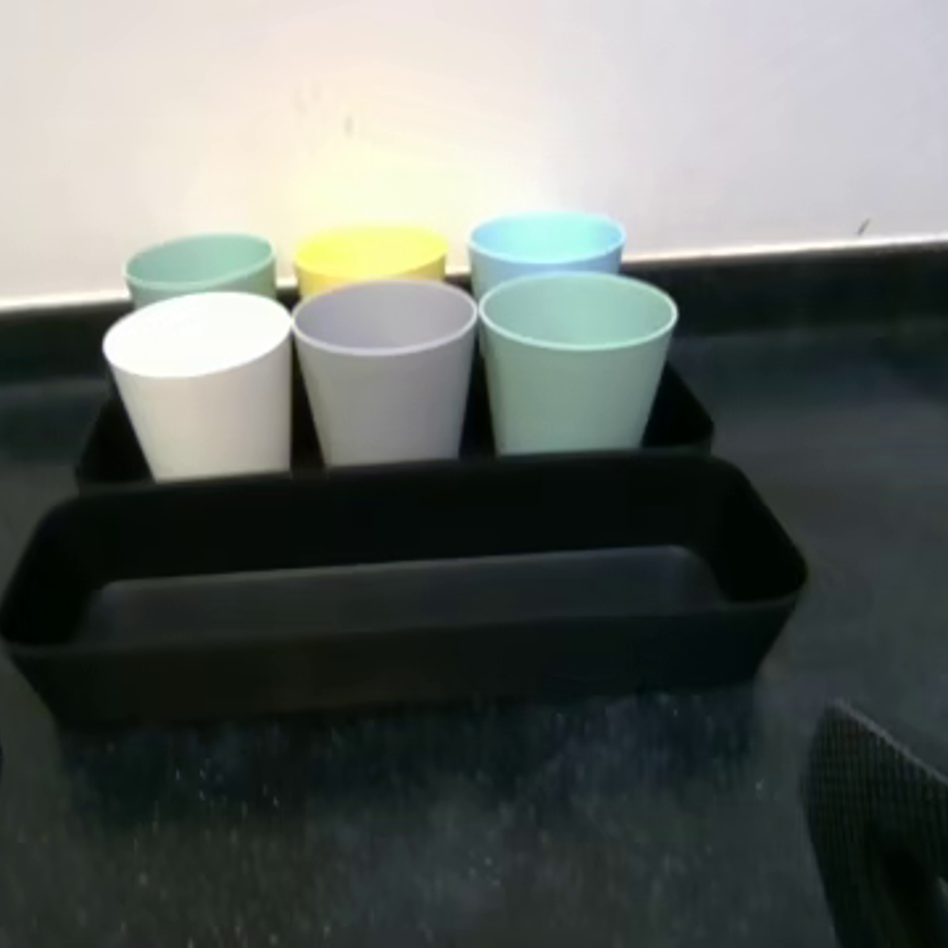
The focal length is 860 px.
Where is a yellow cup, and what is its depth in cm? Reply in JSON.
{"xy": [377, 251], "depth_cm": 43.6}
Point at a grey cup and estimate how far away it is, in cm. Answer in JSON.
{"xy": [369, 356], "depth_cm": 31.8}
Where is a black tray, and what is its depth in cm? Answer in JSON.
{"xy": [522, 578], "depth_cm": 33.6}
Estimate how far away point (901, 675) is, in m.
0.287
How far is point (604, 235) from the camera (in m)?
0.416
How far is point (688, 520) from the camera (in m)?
0.332
